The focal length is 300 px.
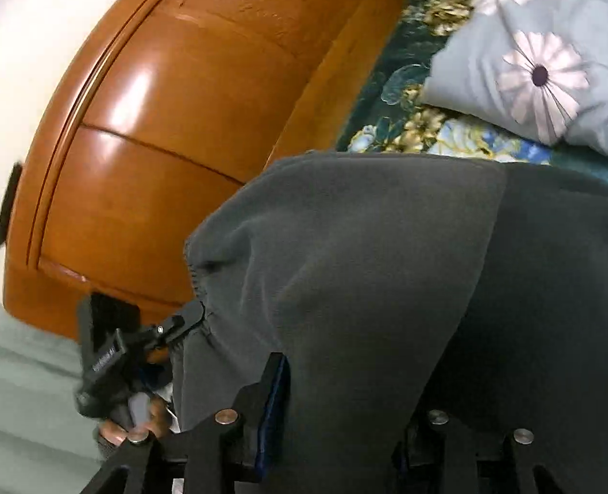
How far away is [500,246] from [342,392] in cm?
9.3

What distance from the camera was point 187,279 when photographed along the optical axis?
0.52 metres

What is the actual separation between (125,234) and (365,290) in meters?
0.48

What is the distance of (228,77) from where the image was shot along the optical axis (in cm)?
44.9

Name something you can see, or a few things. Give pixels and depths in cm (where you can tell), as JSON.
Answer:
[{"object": "grey daisy-print pillow", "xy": [570, 75]}, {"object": "orange wooden headboard", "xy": [161, 123], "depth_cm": 42.5}]

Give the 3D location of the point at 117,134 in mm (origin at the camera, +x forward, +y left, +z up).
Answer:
(399, 310, 196)

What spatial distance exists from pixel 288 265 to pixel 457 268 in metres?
0.07

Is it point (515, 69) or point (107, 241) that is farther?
point (107, 241)

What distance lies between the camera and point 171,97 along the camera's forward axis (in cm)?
41.9

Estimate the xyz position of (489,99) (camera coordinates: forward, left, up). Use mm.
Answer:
(280, -220, 192)

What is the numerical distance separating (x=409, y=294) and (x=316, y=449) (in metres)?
0.06

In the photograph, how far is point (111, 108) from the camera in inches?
15.09

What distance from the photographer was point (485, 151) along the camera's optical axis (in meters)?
0.32

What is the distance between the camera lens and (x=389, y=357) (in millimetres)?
80

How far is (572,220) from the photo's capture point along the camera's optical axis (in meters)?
0.10

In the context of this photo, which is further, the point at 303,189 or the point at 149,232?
the point at 149,232

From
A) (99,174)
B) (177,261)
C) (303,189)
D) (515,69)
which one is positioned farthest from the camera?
(177,261)

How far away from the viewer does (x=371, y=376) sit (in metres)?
0.08
